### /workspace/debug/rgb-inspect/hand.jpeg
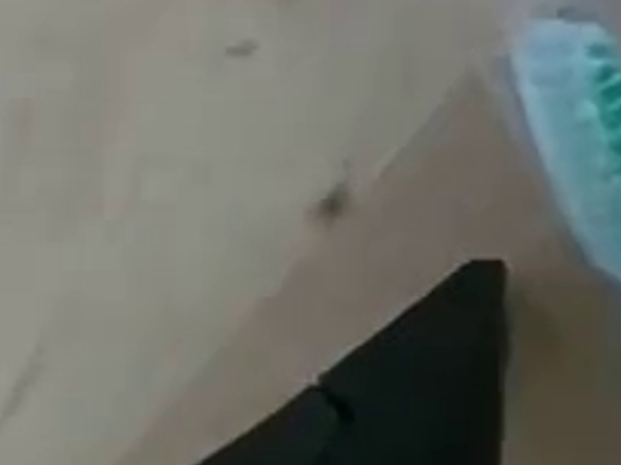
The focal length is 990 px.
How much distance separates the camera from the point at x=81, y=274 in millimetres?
Approximately 116 mm.
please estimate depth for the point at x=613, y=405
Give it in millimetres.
Its depth is about 104 mm.
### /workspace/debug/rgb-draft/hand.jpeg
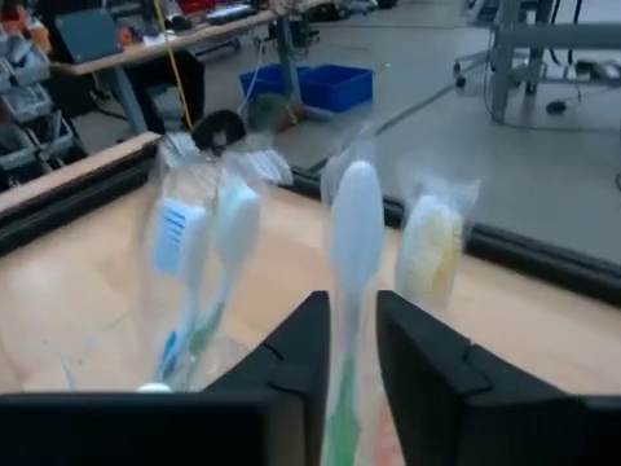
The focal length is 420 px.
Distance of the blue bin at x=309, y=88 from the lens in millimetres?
Somewhere near 2986 mm.
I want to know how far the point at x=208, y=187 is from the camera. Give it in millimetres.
Estimated at 132 mm.
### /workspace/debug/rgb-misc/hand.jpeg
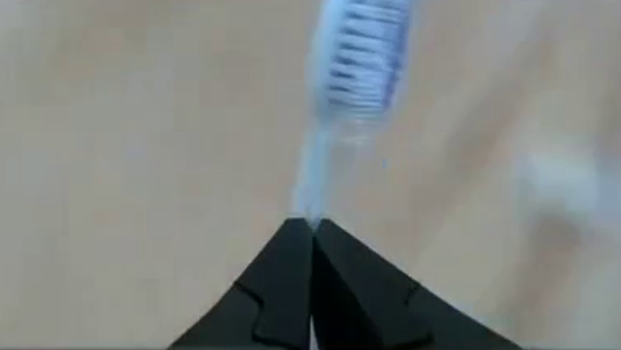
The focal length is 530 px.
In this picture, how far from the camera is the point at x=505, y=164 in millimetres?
241 mm, roughly.
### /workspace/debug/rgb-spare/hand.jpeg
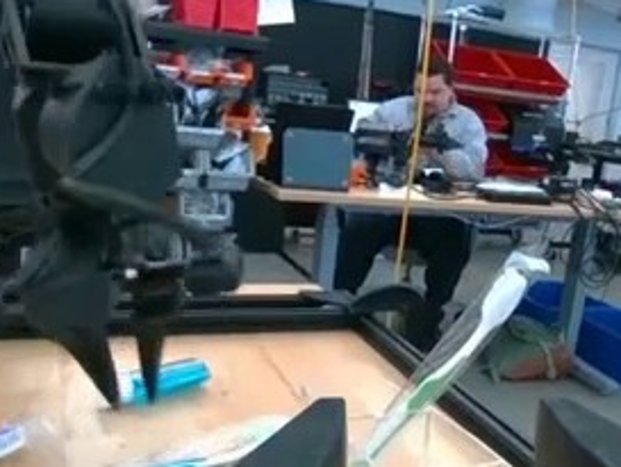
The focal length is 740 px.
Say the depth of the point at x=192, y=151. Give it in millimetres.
I'd estimate 2291 mm.
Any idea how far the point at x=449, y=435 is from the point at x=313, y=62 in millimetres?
The distance is about 4477 mm.
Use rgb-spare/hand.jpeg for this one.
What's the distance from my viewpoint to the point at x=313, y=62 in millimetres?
Roughly 4859 mm.
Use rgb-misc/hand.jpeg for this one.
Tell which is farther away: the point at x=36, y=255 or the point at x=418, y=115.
It would be the point at x=418, y=115.
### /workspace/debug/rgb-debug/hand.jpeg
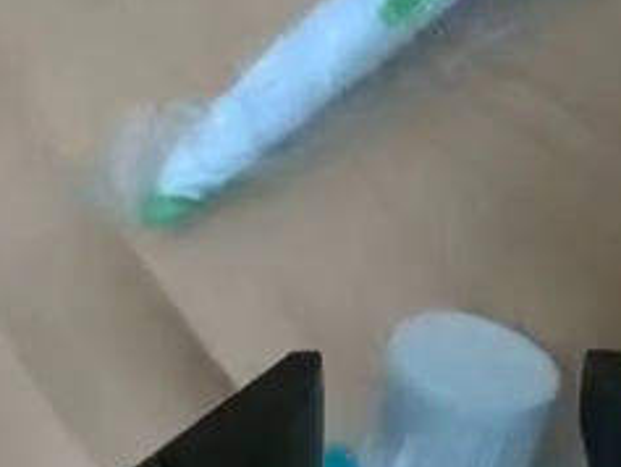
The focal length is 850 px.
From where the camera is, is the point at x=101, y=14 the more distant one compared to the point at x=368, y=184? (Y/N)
Y
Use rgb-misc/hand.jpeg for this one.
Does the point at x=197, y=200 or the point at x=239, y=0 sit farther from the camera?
The point at x=239, y=0 is farther.
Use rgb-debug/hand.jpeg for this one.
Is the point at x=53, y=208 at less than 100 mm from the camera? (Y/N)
N
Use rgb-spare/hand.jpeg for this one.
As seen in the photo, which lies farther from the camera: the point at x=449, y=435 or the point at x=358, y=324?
Probably the point at x=358, y=324.
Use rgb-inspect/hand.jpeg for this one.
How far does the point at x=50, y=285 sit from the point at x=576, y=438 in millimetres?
I'd say 59 mm.
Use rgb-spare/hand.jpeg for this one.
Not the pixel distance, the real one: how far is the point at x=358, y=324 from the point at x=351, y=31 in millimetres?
roughly 4349 mm
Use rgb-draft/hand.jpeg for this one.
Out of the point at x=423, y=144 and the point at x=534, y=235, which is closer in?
The point at x=534, y=235 sits closer.
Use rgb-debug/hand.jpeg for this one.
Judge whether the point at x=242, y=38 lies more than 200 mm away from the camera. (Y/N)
N
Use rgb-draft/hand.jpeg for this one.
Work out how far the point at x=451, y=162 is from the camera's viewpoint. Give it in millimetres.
It's 2181 mm away.
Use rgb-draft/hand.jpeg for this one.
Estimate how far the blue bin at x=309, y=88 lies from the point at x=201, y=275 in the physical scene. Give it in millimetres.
Best guess: 3030 mm.
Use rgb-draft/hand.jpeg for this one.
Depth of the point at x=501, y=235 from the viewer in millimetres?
Around 330 mm.
